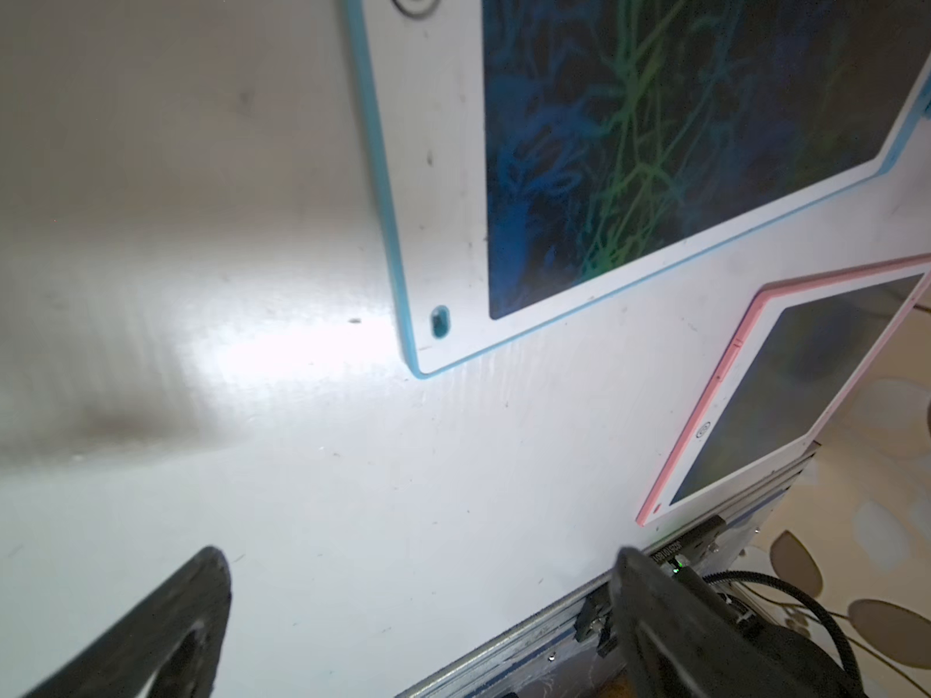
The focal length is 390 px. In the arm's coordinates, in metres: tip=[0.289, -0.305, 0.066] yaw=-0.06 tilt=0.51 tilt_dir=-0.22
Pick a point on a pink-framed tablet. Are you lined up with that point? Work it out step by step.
Pink-framed tablet: at (812, 333)
Spot straight below the gripper: (350, 435)
Offset right in the picture ≈ 0.340 m
Offset up in the picture ≈ -0.047 m, ignoring height (the point only appears above the landing spot because of the viewpoint)
Picture right, in the arm's axes = (cos(yaw), sin(yaw)) = (cos(-0.06), sin(-0.06)) = (0.998, -0.060)
Picture up, in the arm's axes = (-sin(yaw), cos(yaw)) = (0.060, 0.998)
Move = offset right * picture right + offset up * picture up = 0.340 * (0.998, -0.060) + (-0.047) * (0.060, 0.998) = (0.337, -0.067) m
New position = tip + move = (0.289, -0.305) + (0.337, -0.067) = (0.626, -0.372) m
Distance to move = sqrt(0.337^2 + (-0.067)^2) = 0.344 m
Lined up (within 0.02 m)? 0.344 >= 0.02, so no
